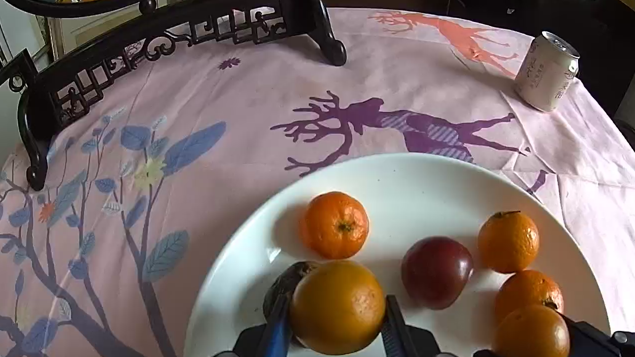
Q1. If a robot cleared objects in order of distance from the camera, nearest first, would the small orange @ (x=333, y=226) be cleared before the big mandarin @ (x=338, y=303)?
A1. No

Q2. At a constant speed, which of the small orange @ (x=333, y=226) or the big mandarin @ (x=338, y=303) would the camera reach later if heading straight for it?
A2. The small orange

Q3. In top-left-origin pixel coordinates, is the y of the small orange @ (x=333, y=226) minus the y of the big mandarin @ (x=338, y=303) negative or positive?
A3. Negative

